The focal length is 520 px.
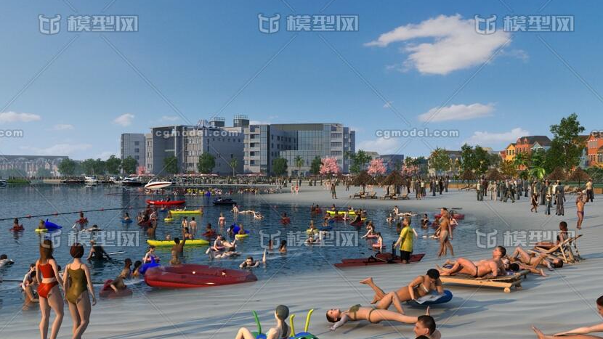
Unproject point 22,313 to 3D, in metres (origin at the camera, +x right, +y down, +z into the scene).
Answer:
(-6.57, 3.41, 12.61)

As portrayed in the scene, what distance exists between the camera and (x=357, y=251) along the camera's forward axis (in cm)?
2338

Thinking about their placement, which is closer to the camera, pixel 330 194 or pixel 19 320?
pixel 19 320

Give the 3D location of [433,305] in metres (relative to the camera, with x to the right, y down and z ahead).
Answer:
(2.58, 2.66, 9.88)

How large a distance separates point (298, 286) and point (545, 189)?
117 ft

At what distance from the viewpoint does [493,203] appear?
146ft

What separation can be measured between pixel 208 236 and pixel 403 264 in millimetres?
15928

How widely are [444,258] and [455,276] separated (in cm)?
578

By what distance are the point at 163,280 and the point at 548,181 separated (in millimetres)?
39850

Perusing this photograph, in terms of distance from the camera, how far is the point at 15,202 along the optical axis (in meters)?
73.0

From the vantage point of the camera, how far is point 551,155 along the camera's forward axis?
65924 millimetres

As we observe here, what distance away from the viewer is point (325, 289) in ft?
41.8

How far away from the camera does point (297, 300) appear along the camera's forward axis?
11665 mm

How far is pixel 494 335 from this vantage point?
804 cm

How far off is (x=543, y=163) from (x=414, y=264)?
62.4 metres

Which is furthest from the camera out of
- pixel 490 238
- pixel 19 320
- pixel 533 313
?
pixel 490 238

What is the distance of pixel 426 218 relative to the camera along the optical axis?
94.3 feet

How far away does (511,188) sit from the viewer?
46530mm

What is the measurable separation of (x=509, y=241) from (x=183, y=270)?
14.2 meters

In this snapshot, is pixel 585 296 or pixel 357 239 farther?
pixel 357 239

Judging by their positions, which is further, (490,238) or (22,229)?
(22,229)

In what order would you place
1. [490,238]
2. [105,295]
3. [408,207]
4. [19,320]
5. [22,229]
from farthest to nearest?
[408,207]
[22,229]
[490,238]
[105,295]
[19,320]

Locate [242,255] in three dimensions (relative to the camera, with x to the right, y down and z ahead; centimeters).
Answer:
(-259, 384, 2302)
